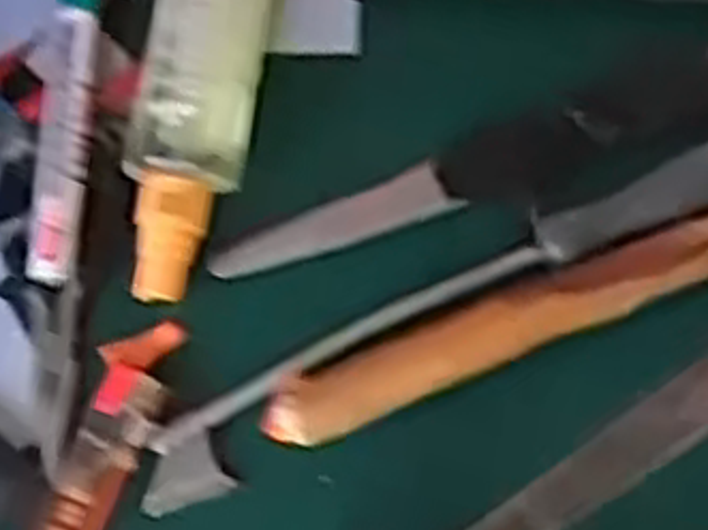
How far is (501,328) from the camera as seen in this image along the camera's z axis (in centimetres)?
49.4

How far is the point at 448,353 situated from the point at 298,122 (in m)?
0.107

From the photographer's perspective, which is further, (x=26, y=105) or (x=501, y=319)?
(x=26, y=105)

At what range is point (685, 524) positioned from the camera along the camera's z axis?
0.616 metres

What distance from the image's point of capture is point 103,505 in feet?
1.635

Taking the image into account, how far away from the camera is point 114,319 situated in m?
0.516

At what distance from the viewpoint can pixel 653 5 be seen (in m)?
0.539

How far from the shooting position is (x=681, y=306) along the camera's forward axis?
0.498 m

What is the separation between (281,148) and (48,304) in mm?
99

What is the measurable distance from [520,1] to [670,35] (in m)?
0.057

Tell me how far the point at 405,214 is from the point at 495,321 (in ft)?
0.187

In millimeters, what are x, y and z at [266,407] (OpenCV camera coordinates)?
(-29, 48, 496)

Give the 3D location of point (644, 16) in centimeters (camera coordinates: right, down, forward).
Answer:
(10.8, -9.3, 53.9)

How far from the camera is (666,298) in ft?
1.624

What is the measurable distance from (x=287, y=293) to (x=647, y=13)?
0.169m

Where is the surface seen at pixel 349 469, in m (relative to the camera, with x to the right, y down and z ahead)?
(-0.001, 0.069, 0.498)

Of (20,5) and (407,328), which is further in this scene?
(20,5)

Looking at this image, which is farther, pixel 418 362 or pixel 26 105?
pixel 26 105

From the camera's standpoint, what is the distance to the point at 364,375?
0.493m

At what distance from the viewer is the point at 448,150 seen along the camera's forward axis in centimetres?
53.0

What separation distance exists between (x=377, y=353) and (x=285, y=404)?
1.38 inches
